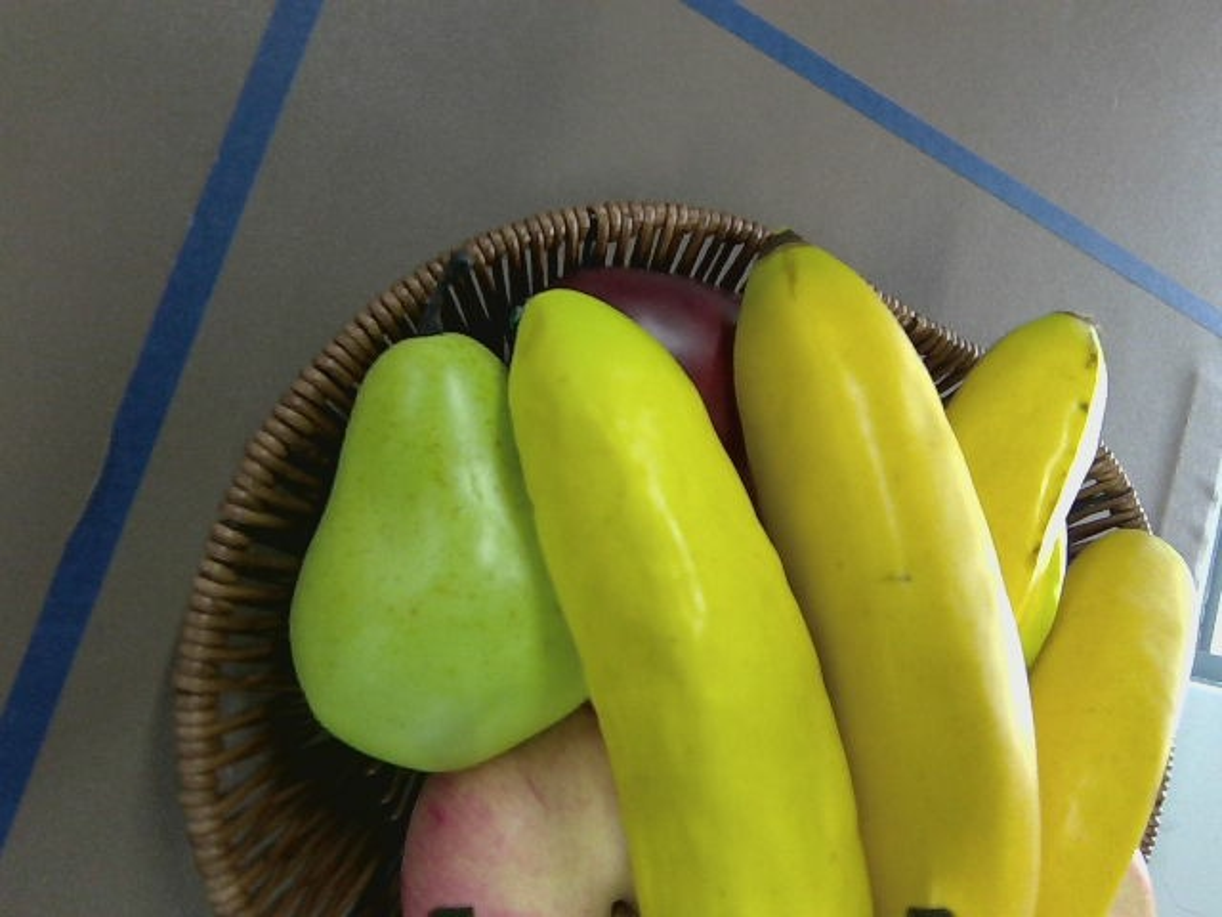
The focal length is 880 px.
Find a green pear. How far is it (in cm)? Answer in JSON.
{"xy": [434, 658], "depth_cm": 16.7}
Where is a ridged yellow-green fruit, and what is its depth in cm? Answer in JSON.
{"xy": [875, 526], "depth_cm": 16.3}
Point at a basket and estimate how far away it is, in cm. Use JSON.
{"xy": [294, 820], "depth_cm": 20.1}
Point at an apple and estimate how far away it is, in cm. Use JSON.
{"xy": [516, 835], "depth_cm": 17.6}
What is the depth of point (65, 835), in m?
0.204
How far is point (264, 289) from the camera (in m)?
0.221
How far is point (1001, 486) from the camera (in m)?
0.200
